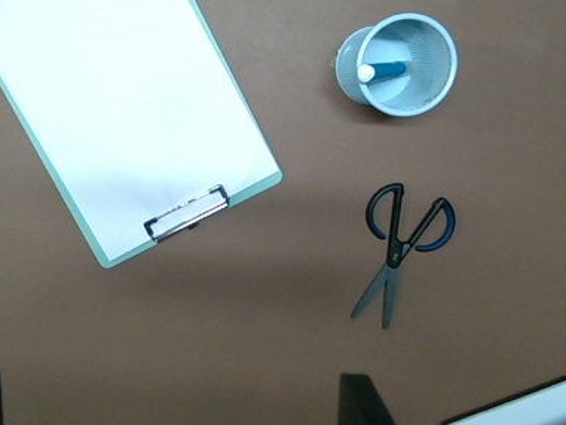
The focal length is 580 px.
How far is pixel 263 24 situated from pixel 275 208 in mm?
195

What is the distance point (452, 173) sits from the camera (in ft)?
2.106

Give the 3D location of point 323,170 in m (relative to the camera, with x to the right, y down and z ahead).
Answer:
(0.042, -0.046, 0.625)

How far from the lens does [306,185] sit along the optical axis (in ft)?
2.054

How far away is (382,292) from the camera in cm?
66.0

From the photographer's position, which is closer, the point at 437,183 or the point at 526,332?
the point at 437,183

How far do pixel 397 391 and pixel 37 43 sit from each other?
0.552m

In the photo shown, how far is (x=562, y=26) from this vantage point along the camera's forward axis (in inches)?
24.52

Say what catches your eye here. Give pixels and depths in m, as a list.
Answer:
- blue marker [382,69]: 0.534 m

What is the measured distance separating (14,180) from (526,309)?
584mm

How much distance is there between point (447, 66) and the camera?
525mm

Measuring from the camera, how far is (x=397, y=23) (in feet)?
1.718

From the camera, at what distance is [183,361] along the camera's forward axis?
0.652 m

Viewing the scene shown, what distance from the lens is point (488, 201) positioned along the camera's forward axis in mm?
653

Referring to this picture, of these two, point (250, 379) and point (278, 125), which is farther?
point (250, 379)

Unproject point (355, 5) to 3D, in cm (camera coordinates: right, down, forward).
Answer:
(7.4, -21.4, 59.3)

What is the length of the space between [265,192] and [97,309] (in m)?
0.228
